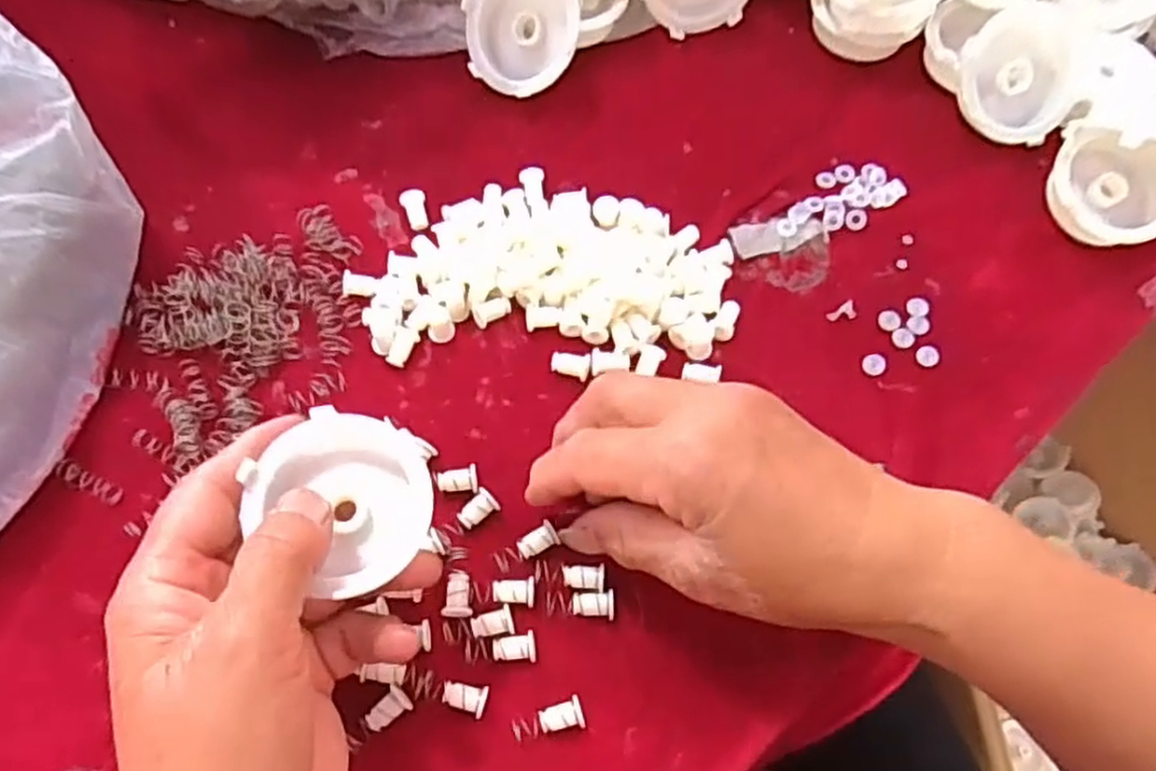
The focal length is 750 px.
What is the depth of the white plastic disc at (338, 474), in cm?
24.0
